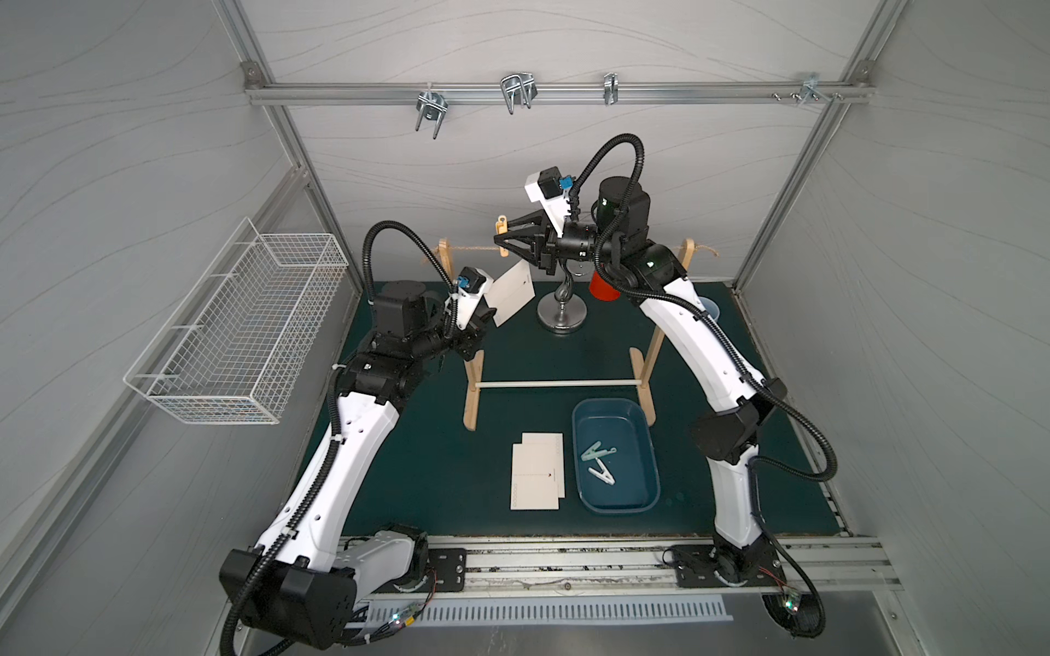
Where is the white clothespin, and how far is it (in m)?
(605, 475), 0.856 m
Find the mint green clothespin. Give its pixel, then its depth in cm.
(590, 454), 87.9 cm
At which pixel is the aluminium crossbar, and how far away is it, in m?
(814, 91), 0.786 m
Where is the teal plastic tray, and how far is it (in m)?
(620, 424), 0.941 m
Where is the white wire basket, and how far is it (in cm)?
(244, 351), 69.0 cm
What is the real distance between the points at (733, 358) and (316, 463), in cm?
50.9
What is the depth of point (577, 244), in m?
0.593
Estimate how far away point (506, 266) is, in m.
0.658
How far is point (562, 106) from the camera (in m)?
0.848
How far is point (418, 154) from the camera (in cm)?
93.6
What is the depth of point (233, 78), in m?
0.753
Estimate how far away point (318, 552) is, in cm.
38.7
